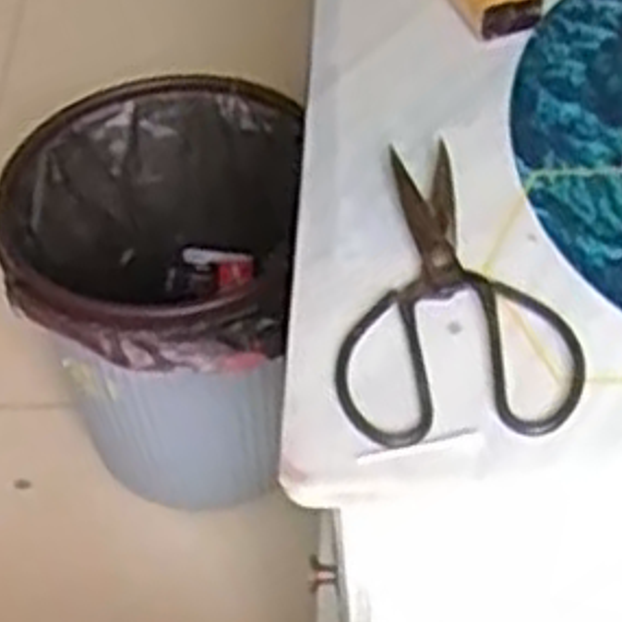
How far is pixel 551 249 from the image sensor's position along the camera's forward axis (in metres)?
0.695

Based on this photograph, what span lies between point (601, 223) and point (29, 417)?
0.593 meters

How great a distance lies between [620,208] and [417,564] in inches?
8.64

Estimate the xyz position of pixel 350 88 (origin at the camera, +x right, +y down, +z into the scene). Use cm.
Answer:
(2.3, -13.1, 78.6)

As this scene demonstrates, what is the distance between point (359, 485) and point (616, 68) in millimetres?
336

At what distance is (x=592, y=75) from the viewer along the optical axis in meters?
0.796

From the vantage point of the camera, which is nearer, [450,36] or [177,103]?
[450,36]

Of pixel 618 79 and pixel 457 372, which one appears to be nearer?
pixel 457 372

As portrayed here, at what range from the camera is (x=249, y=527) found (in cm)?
103.9

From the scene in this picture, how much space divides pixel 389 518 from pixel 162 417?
40.9 cm

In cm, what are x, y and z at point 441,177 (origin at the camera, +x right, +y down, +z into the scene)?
(7.1, -7.2, 72.5)

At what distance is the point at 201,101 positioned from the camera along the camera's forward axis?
1.027 metres

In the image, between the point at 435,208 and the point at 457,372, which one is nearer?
the point at 457,372

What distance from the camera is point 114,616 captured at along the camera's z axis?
1.015 meters

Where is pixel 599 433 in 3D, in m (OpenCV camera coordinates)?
(0.131, 0.056, 0.603)

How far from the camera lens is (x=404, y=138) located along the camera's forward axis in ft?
2.444

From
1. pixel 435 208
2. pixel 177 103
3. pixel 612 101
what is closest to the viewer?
pixel 435 208

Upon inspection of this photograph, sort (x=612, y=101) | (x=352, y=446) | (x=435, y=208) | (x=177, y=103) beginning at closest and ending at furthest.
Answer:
(x=352, y=446) → (x=435, y=208) → (x=612, y=101) → (x=177, y=103)

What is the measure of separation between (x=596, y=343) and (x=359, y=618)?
208 millimetres

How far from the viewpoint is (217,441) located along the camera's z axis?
1.034 m

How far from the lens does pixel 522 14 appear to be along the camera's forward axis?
32.15 inches

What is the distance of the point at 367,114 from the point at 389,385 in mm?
192

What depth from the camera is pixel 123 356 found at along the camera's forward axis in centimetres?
86.5
